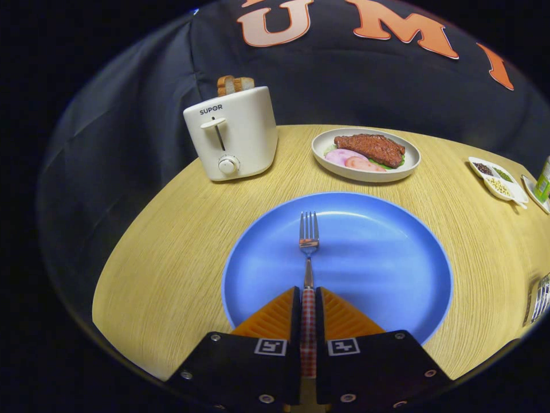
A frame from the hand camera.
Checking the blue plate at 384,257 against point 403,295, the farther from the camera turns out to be the blue plate at 384,257.
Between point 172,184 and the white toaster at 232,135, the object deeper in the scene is point 172,184.
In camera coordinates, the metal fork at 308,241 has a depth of 18.3 centimeters.
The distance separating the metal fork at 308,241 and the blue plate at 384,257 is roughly 7.8 centimeters.
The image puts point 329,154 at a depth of 30.5 centimeters.
